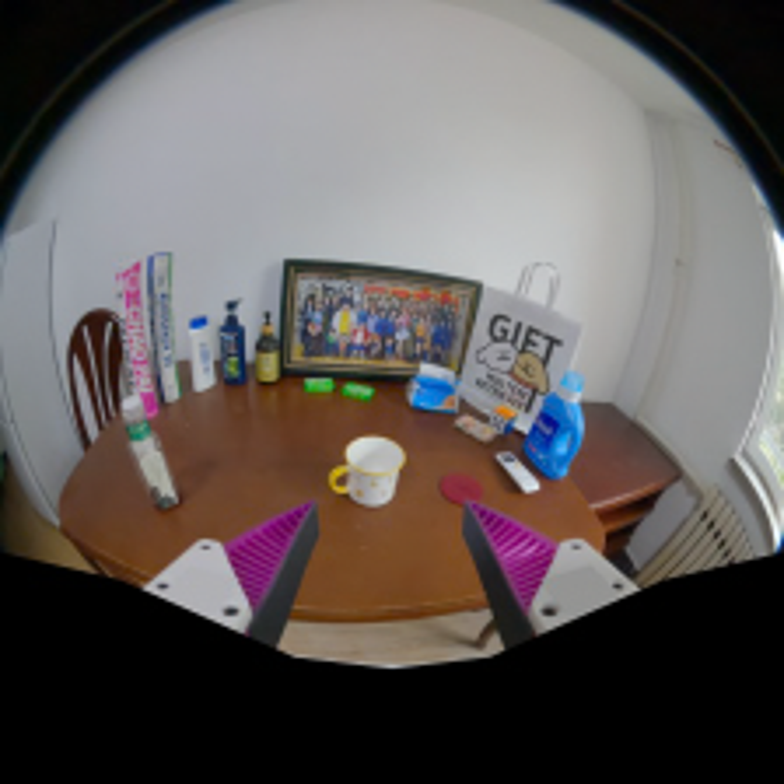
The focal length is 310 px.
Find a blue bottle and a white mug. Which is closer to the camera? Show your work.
Blue bottle: pixel (554, 439), depth: about 61.7 cm
White mug: pixel (365, 453), depth: about 52.7 cm
Depths: 52.7 < 61.7
Answer: white mug
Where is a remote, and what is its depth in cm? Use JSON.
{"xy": [512, 467], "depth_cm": 62.6}
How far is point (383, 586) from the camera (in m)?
0.371
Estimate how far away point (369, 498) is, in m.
0.493
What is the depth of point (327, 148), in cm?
66.5
